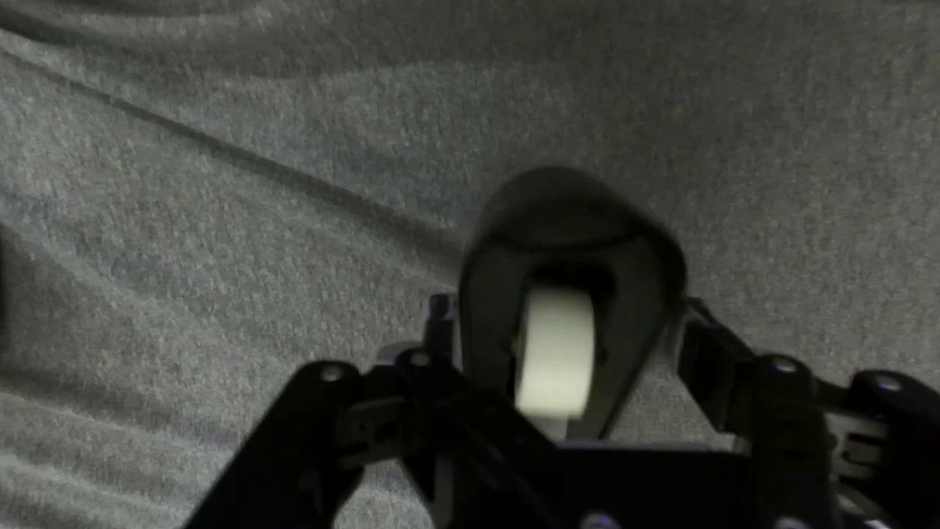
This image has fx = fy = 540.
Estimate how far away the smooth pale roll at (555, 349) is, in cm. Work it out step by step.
Physical size: about 3.8 cm
Edges: (553, 417), (558, 287)
Size in the image = sqrt((558 - 553)^2 + (417 - 287)^2) = 130 px
Distance = focal length * physical size / size in the image = 540 * 3.8 / 130 = 15.8 cm
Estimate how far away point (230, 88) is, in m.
0.22
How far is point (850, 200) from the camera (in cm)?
22.3
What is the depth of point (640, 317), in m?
0.17
